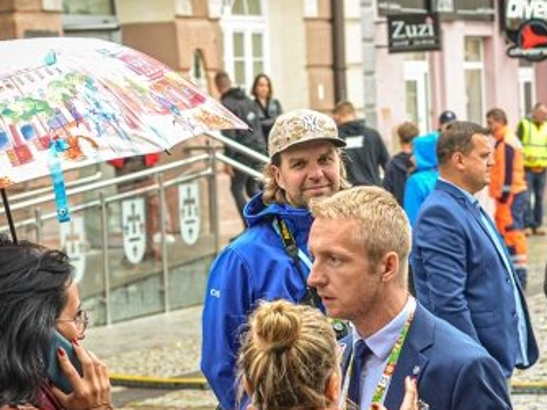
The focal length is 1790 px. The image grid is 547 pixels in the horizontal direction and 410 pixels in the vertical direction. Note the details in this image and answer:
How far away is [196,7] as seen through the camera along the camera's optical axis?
69.8 ft

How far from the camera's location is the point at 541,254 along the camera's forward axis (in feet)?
73.8

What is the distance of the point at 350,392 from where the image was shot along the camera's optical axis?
4326 millimetres

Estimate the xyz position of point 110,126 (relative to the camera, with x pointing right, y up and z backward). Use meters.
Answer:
(-0.45, 0.22, -5.04)

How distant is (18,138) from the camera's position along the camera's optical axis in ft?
16.1

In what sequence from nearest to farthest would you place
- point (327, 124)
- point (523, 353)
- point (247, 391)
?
point (247, 391) < point (327, 124) < point (523, 353)

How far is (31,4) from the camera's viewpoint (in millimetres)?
18684

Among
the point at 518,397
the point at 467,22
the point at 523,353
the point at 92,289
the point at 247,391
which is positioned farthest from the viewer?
the point at 467,22

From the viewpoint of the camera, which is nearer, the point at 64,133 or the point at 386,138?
the point at 64,133

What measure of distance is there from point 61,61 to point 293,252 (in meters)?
0.94

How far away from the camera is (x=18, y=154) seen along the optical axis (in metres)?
4.88

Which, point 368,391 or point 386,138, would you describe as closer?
point 368,391

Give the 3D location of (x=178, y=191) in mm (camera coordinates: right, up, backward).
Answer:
(-910, 124, -17354)

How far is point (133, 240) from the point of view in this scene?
1669 centimetres

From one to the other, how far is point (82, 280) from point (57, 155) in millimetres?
11112

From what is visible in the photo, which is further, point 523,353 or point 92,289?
point 92,289

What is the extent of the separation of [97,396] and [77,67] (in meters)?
1.37

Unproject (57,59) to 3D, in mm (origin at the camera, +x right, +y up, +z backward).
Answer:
(-616, 415, -5199)

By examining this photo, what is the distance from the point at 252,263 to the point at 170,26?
15.6 metres

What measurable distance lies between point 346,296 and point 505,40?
25.6 metres

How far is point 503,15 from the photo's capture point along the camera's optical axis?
29236 mm

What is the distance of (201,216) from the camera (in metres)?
17.7

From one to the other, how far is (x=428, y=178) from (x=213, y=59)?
8.71m
